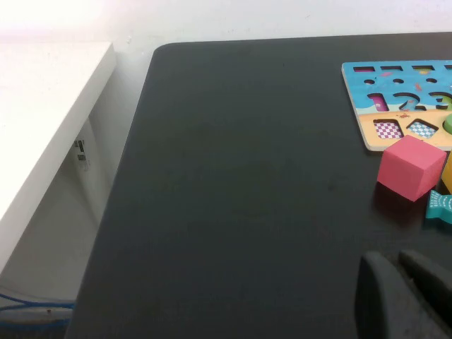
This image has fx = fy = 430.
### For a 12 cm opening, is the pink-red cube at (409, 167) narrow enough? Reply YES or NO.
YES

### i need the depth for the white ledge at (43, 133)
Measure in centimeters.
46.4 cm

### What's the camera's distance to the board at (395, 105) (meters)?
0.488 m

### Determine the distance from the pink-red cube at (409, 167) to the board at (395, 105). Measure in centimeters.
14.6 cm

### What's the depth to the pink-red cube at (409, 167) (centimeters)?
36.5 cm

